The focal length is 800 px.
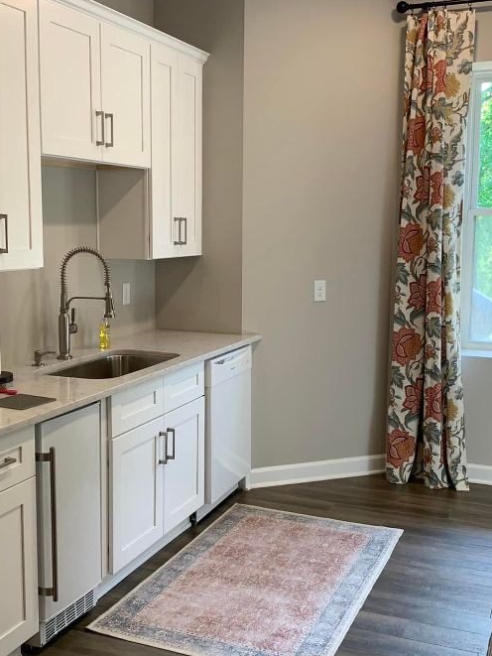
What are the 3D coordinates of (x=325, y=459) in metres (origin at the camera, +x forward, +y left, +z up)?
(4.80, -0.47, -0.77)

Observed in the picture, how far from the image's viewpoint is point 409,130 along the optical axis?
4.53 metres

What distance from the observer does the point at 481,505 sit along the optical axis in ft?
14.4

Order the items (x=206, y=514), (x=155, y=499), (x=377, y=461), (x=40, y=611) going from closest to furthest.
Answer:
(x=40, y=611)
(x=155, y=499)
(x=206, y=514)
(x=377, y=461)

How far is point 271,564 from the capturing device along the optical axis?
355 cm

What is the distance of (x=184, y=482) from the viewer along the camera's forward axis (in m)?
3.77

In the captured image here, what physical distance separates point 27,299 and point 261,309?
1474mm

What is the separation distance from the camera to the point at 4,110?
283cm

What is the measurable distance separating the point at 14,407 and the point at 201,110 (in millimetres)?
2324

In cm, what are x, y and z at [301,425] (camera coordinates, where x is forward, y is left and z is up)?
(471, -32, -56)

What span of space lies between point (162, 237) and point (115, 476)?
139 centimetres

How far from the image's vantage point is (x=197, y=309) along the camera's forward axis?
180 inches

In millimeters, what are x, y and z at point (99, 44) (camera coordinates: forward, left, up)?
(3378, 623, 1207)

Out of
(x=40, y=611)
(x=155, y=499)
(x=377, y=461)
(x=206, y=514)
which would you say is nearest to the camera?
(x=40, y=611)

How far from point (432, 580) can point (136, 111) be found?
8.07ft

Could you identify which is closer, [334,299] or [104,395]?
[104,395]

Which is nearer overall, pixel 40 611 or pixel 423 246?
pixel 40 611

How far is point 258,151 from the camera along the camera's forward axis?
443 centimetres

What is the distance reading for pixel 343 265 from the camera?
4.71m

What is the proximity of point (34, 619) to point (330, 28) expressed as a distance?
3416 millimetres

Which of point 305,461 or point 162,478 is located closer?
point 162,478

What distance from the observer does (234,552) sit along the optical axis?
12.1ft

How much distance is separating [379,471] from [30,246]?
2766mm
